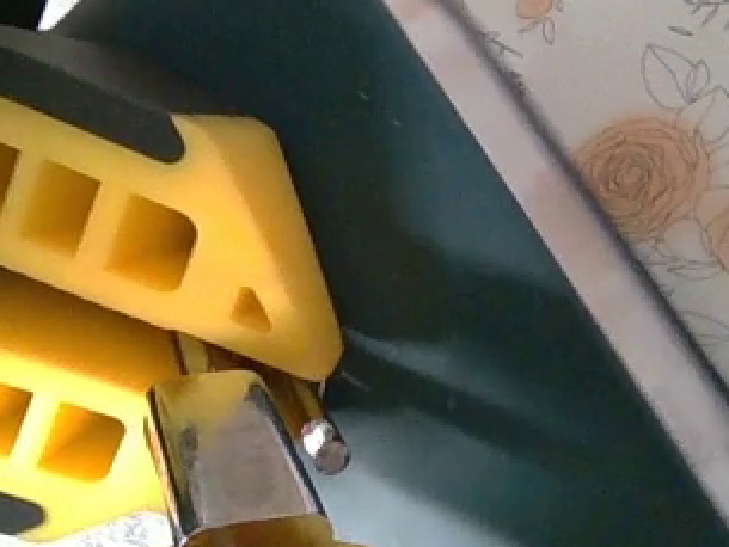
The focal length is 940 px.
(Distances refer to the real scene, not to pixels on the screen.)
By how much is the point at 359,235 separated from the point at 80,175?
0.040 metres

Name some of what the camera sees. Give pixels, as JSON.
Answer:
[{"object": "dark blue box", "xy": [538, 273]}]

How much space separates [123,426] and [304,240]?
0.120 ft

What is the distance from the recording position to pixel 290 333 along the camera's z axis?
11.8 centimetres

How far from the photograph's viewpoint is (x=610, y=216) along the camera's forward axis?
28.6 centimetres

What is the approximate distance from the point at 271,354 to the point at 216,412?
0.067 feet

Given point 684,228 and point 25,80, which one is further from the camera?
point 684,228

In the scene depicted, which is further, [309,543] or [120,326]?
[120,326]

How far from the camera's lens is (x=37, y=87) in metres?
0.102

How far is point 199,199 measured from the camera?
0.110 meters

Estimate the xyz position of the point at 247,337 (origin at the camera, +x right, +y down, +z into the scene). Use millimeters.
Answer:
(-15, 8, 118)

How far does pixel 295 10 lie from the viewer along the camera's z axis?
0.133 metres

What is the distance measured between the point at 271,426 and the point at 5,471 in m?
0.045

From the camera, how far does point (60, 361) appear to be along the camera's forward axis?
118mm

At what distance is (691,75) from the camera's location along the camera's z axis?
11.30 inches

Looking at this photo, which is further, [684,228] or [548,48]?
[548,48]

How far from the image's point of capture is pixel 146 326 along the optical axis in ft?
0.448

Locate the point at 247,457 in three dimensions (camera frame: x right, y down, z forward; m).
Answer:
(-0.012, 0.018, 0.092)
